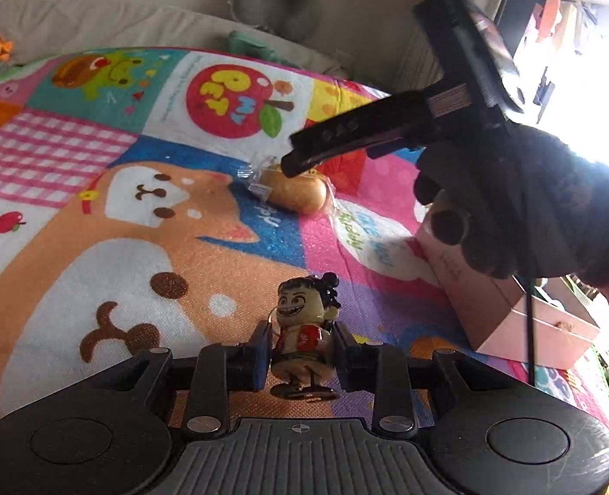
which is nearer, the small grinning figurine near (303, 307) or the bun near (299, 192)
small grinning figurine
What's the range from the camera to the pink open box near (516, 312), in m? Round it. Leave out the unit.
0.22
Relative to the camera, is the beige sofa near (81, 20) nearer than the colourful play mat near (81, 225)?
No
